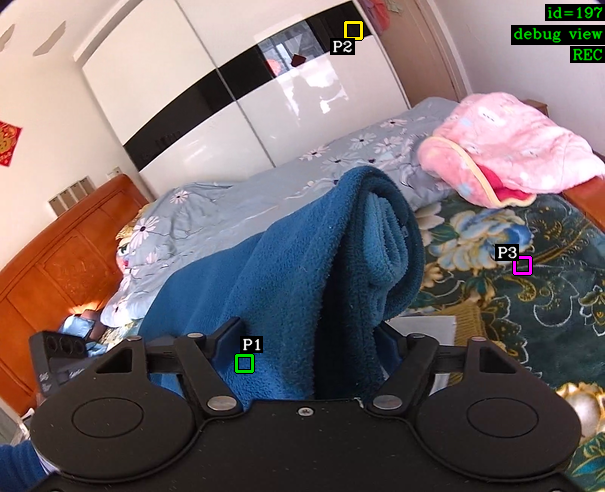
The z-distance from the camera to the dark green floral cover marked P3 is 0.36 meters.
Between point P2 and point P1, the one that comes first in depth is point P1.
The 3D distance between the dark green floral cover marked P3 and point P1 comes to 0.44 meters.
